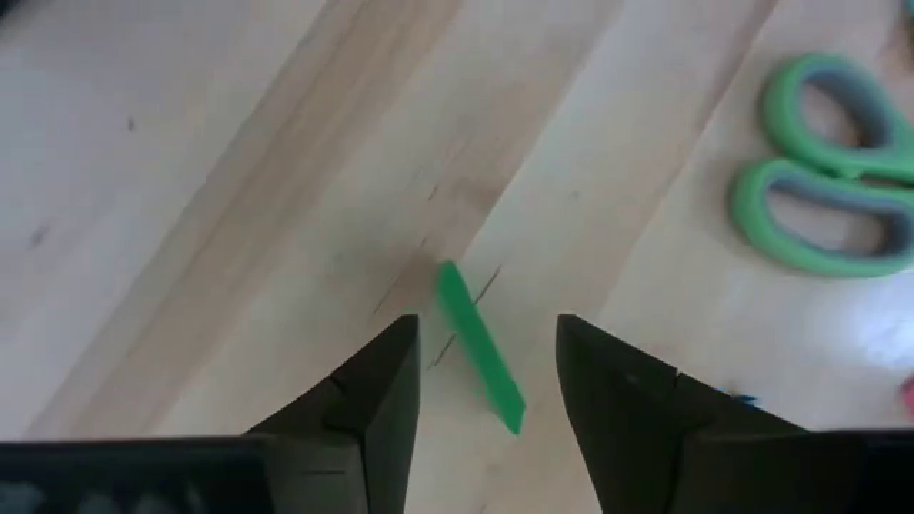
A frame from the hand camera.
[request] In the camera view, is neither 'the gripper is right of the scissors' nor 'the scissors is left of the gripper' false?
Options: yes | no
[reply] no
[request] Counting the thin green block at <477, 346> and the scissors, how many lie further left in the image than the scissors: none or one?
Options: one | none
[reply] one
